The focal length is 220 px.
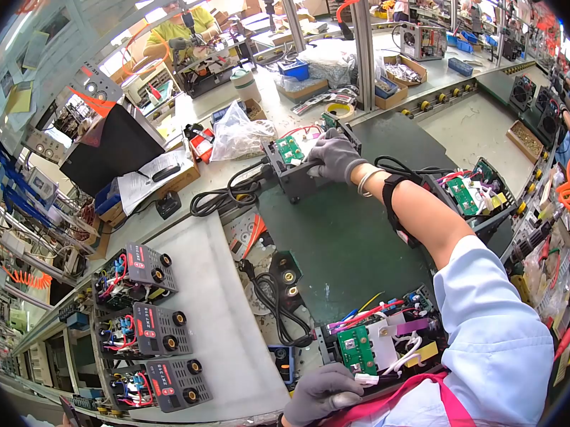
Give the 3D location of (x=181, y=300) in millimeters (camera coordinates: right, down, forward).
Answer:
(-274, 232, 502)

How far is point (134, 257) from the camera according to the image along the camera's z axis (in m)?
0.43

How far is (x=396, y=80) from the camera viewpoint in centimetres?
68.5

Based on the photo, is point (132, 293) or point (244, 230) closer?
point (132, 293)

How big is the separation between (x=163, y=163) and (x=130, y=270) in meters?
0.51

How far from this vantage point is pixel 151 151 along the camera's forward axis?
0.75 meters

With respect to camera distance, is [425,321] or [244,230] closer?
[425,321]

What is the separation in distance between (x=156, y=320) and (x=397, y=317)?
0.48 m

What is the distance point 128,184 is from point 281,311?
0.71m

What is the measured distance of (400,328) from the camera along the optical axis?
0.28 m

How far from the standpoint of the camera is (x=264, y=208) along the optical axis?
22.95 inches

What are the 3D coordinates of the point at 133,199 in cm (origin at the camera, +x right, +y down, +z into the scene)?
(-53.7, -4.7, 64.4)

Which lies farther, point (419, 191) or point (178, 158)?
point (178, 158)

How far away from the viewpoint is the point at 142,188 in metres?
0.69

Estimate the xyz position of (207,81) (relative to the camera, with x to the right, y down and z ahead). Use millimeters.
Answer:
(-504, -853, 1162)

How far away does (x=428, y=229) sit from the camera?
26.6cm

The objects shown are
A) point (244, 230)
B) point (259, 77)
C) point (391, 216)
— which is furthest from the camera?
point (259, 77)

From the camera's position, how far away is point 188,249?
576 millimetres

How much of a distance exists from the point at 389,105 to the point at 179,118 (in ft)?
3.61

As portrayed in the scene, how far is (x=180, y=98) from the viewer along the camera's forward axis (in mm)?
1195

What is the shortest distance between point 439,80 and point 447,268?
3.463 ft

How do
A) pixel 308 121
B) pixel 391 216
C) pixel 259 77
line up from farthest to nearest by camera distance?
pixel 259 77
pixel 308 121
pixel 391 216

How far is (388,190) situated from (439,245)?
122 mm
